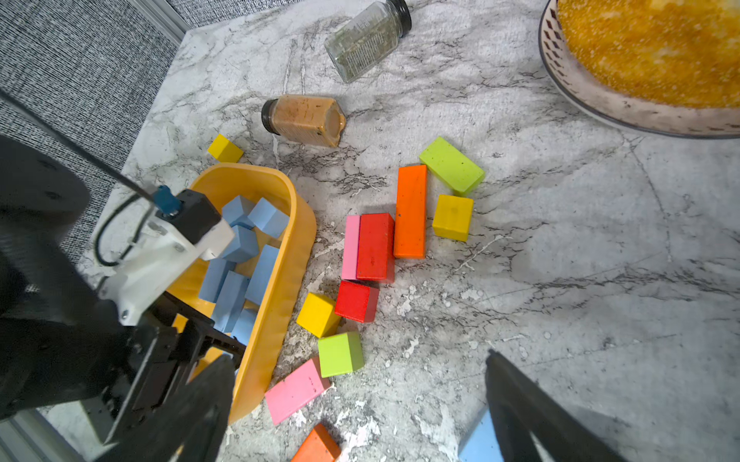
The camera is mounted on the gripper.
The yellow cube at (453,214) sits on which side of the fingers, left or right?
Right.
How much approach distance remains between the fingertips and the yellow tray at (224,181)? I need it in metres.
0.243 m.
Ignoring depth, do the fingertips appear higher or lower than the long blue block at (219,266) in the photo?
Lower.
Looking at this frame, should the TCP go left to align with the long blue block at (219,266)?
Yep.
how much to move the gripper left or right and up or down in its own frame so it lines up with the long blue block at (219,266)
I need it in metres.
Left by 0.179 m, down by 0.103 m.
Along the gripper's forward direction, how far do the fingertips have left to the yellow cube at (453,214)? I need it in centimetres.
14.7 cm.
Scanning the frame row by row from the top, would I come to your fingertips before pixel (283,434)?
Yep.
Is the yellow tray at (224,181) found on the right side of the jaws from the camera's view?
Nope.
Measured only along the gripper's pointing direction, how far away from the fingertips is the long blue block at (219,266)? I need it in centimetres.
20.5 cm.
